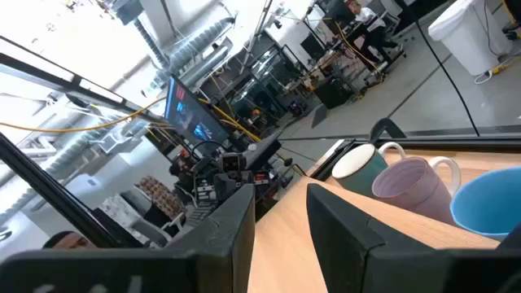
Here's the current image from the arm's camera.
If the blue mug at (485, 204) slid a bit leftward in the camera's view, would the room between it and the gripper become larger or smaller?
smaller
If the blue mug at (485, 204) were slid sideways to the farther side edge of the photo, which edge would it reach, right or left?
left
